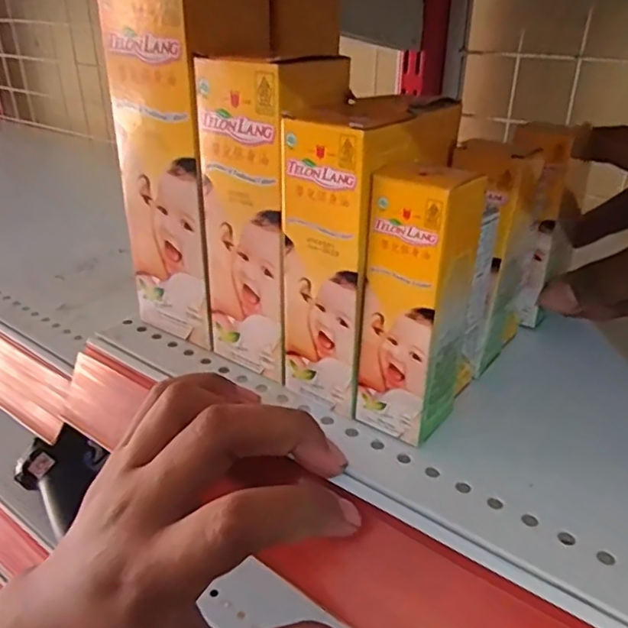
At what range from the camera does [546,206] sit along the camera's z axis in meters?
0.30

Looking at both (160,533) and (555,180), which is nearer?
(160,533)

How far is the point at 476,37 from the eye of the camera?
1.626ft

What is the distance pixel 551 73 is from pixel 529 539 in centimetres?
38.6

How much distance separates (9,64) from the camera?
95.6 cm

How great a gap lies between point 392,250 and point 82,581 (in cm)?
17.5

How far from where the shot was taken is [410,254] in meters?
0.21

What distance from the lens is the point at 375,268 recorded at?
0.728 feet

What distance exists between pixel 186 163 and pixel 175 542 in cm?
15.9

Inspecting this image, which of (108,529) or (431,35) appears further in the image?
(431,35)

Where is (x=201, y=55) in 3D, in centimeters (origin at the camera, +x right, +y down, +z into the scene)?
(-4.5, -10.3, 23.7)

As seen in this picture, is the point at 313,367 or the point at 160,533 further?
the point at 313,367

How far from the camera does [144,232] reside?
0.30 meters

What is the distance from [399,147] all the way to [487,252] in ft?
0.20

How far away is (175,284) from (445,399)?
5.68 inches

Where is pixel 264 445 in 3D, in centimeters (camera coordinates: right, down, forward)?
(-1.8, 4.8, 21.6)

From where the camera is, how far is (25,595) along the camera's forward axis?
263mm

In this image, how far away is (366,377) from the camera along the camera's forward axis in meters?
0.24

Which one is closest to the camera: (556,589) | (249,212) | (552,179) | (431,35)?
(556,589)

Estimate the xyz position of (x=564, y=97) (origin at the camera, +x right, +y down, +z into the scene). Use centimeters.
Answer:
(19.5, -16.8, 46.1)

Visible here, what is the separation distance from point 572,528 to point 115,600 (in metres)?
0.17

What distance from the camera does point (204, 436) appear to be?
0.21m

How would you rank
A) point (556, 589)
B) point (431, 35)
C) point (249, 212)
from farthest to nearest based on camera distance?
point (431, 35) > point (249, 212) > point (556, 589)
